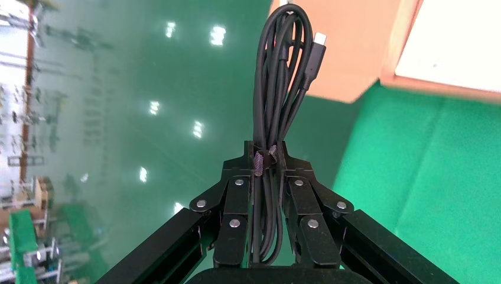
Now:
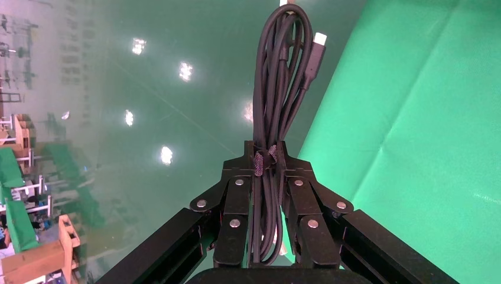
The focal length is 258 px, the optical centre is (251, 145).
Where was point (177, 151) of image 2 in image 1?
hidden
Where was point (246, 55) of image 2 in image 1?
hidden
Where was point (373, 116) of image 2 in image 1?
[385, 196]
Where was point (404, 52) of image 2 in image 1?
[405, 139]
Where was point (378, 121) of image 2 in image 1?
[390, 201]
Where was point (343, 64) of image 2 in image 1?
[351, 148]
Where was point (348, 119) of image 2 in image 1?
[362, 199]
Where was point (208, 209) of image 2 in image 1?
on the gripper
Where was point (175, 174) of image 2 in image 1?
hidden
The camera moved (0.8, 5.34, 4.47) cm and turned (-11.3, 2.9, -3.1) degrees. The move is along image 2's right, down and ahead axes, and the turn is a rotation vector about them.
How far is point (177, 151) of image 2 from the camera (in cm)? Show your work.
Same point in image 1: hidden, so can't triangulate
Depth ~ 70.1 cm
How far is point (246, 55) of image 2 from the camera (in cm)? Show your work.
Same point in image 1: hidden, so can't triangulate
Depth ~ 50.9 cm
